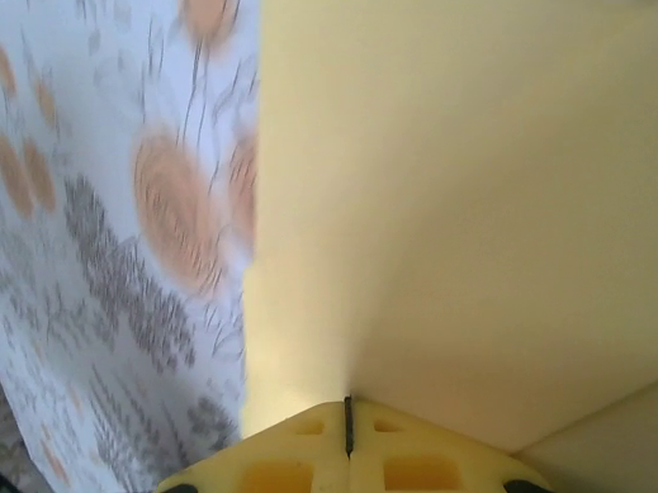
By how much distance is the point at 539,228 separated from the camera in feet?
0.184

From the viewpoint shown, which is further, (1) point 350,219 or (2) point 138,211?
(2) point 138,211

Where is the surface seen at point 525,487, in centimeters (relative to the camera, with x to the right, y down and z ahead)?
(2.4, 3.0, 6.0)

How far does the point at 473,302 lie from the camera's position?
6.5 cm

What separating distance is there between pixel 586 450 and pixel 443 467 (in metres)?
0.020

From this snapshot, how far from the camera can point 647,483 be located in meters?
0.056

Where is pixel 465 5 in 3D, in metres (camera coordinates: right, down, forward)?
(0.015, -0.027, 0.055)

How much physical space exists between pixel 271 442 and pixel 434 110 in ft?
0.172

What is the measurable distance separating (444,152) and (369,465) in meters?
0.043

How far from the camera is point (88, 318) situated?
8.25 inches

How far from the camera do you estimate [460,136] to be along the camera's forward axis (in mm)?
60

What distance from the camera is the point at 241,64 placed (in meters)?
0.086

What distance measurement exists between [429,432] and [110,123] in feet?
0.364

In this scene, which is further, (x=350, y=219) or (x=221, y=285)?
(x=221, y=285)

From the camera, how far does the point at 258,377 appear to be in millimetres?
117

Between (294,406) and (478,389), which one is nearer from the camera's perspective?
(478,389)

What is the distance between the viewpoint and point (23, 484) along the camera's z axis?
2.129 ft
